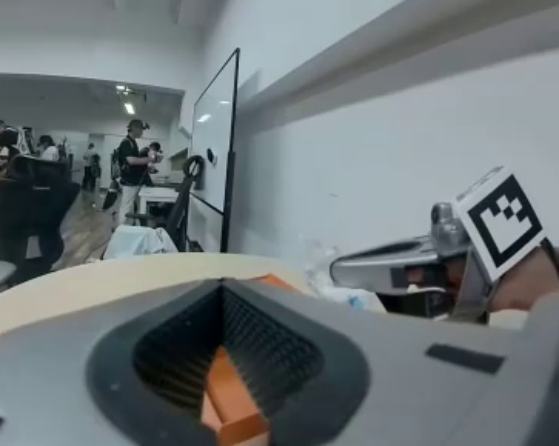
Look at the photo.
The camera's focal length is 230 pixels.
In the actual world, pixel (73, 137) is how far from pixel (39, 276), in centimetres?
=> 435.4 cm
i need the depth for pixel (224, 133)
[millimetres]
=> 1151 mm
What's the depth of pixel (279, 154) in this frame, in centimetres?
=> 123.9 cm
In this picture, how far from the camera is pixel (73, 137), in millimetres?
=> 3428 mm
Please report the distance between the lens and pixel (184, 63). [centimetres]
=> 239.6 cm
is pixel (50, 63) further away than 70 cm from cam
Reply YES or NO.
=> YES
